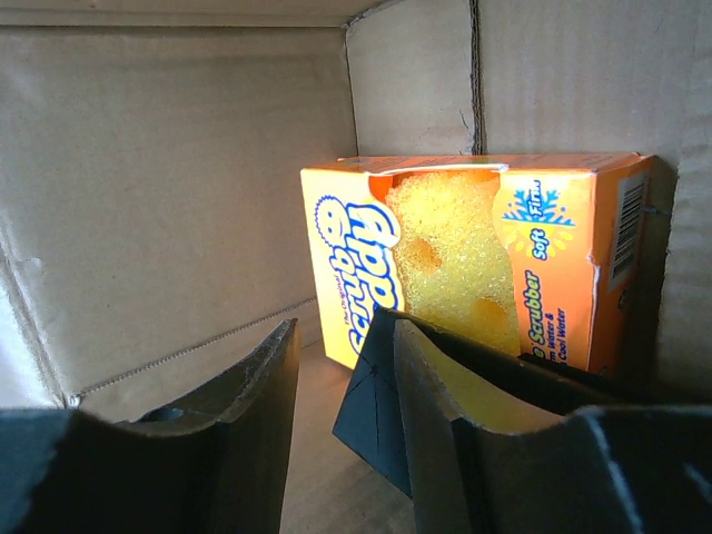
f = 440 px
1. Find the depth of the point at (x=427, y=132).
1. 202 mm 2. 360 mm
1
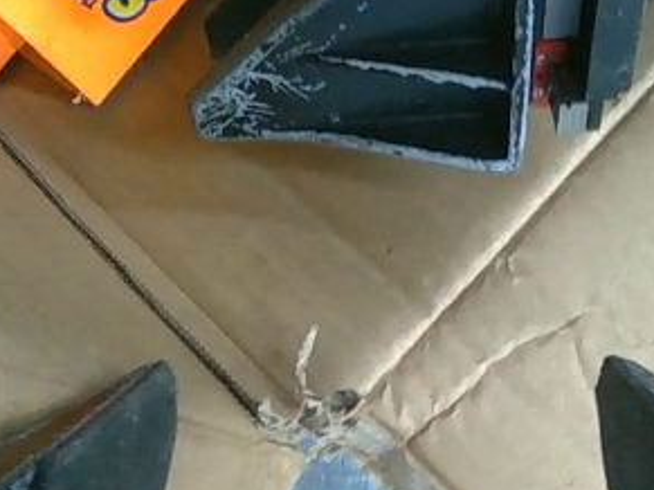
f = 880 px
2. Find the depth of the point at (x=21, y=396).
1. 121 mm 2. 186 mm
1
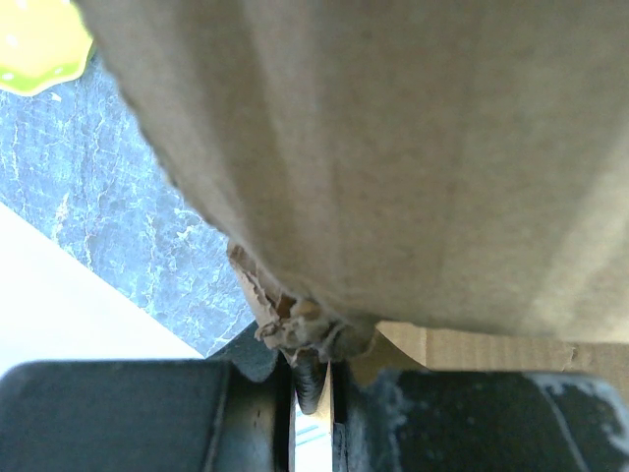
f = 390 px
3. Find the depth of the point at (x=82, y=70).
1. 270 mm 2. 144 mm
1
